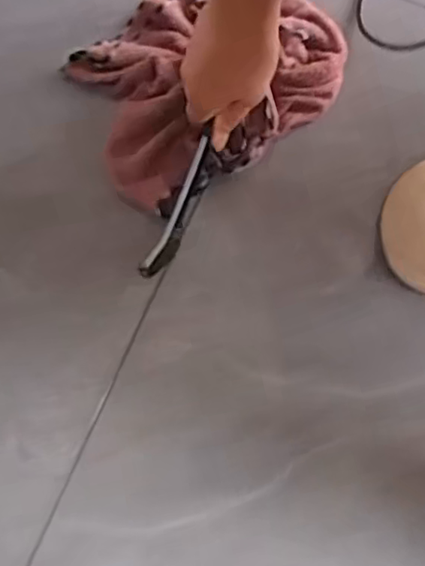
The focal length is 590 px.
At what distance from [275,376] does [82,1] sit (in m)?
0.397

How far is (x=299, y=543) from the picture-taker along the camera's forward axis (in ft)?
1.355

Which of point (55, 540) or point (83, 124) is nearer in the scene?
point (55, 540)

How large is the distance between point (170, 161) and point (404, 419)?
286 millimetres

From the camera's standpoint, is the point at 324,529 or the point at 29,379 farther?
the point at 29,379

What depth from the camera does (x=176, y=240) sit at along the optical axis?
496 mm

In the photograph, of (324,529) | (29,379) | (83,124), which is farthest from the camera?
(83,124)

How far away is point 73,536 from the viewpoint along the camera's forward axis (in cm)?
41.7

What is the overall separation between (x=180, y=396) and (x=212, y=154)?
0.658 ft

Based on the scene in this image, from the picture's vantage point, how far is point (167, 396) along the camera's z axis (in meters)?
0.454

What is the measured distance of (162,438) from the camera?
1.449ft

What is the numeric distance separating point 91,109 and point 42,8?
0.396 ft

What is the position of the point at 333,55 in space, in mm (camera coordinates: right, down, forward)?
(104, -194, 525)

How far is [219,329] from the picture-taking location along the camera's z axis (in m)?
0.472

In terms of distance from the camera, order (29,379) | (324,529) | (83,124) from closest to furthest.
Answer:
(324,529) < (29,379) < (83,124)

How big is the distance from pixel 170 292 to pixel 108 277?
5.3cm

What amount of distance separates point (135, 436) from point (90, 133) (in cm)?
26.6

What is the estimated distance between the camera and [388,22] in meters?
0.570

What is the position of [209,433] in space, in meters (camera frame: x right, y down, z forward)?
(-0.003, 0.117, 0.443)

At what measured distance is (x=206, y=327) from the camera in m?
0.472

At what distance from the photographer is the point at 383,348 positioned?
0.458 m

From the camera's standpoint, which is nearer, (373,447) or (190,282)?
(373,447)

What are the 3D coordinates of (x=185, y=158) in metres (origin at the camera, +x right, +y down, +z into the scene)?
(-0.022, -0.103, 0.509)
